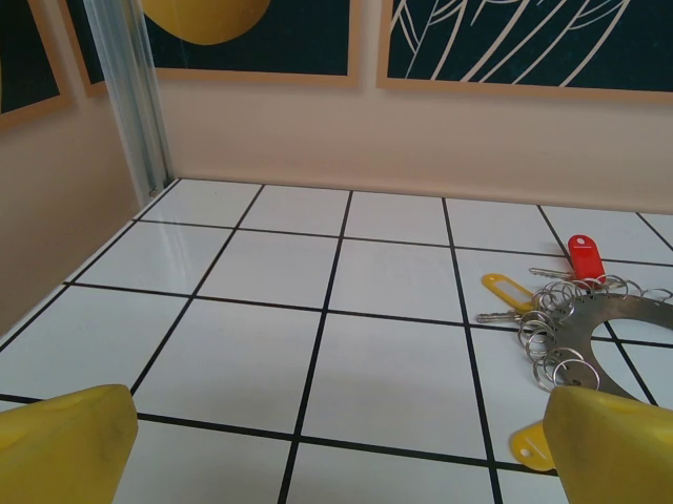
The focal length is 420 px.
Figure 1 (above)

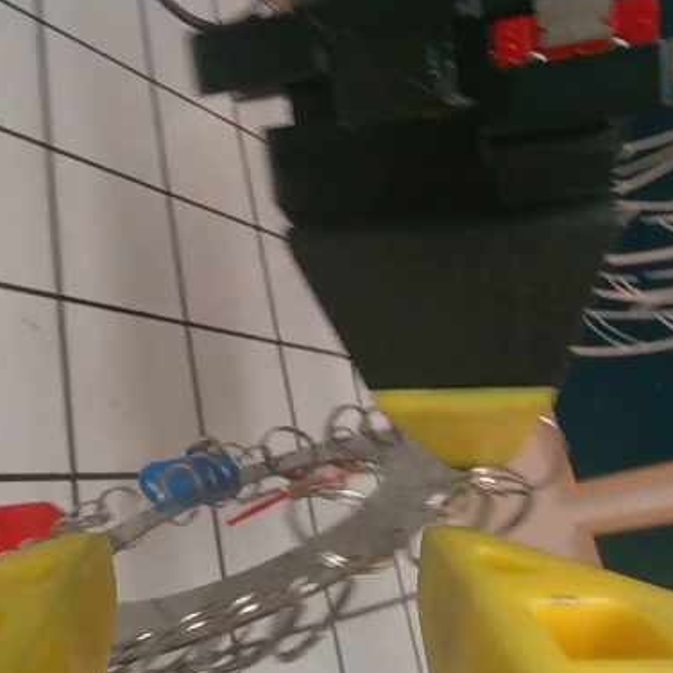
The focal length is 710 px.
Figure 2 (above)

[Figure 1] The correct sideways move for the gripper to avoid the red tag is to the left.
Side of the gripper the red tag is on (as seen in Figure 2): left
